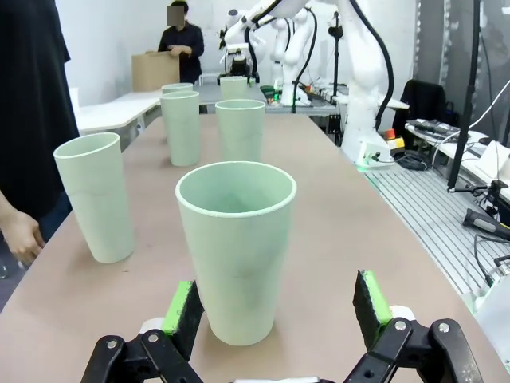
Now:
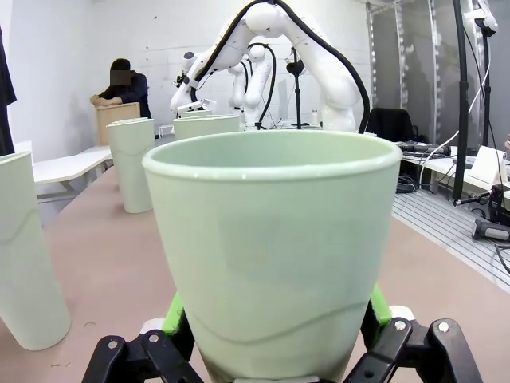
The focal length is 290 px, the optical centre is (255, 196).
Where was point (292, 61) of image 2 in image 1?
[334, 25]
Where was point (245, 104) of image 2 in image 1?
[284, 62]
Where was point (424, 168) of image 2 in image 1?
[438, 151]
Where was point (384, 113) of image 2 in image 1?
[420, 86]
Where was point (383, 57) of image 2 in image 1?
[428, 29]
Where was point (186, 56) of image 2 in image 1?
[230, 13]
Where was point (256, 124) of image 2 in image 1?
[293, 82]
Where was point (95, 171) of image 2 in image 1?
[138, 119]
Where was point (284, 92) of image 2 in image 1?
[324, 51]
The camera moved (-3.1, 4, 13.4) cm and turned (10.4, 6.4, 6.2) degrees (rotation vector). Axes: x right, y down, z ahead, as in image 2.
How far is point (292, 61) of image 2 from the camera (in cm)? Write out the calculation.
Same point in image 1: (334, 25)
Lens distortion: too large to triangulate
Depth ≈ 217.1 cm
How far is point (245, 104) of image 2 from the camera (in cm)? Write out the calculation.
Same point in image 1: (284, 62)
Lens distortion: too large to triangulate
Depth ≈ 203.1 cm
